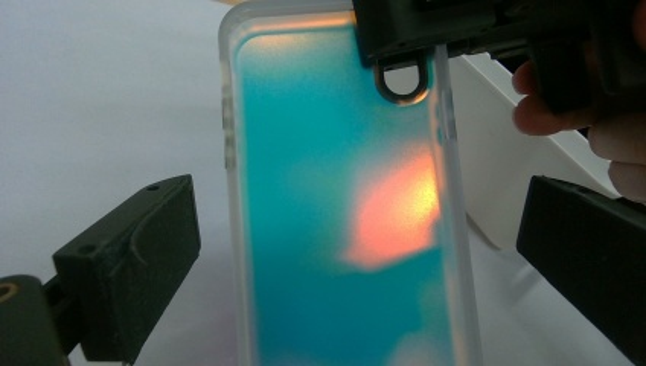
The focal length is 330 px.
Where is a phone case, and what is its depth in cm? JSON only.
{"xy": [348, 224], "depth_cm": 10.7}
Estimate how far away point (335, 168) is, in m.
0.106
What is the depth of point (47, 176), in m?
0.148
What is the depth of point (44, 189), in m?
0.144
